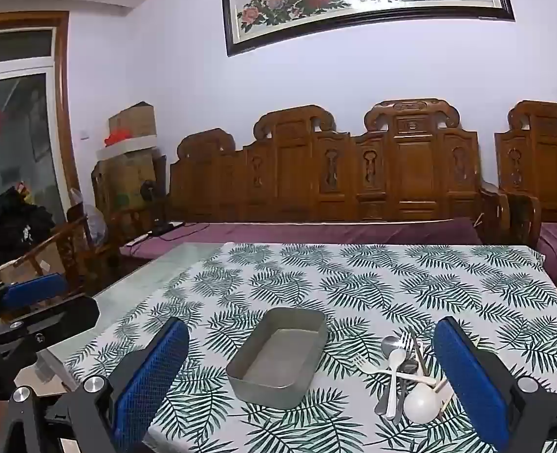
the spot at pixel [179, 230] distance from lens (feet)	7
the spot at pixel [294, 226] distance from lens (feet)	6
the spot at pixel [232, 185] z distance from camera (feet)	7
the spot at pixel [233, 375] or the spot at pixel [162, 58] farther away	spot at pixel [162, 58]
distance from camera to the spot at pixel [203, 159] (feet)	7
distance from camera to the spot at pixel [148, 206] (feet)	7
